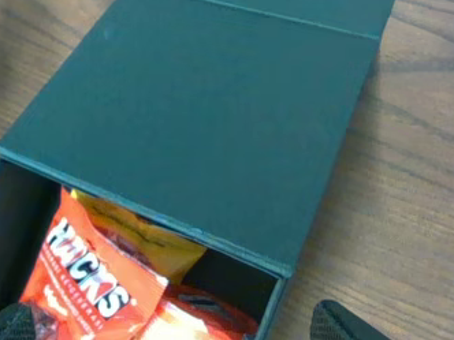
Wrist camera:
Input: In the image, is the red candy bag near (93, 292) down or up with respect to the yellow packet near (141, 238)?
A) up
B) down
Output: B)
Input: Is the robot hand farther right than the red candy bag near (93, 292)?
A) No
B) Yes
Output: B)
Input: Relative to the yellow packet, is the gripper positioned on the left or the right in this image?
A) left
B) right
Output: B)
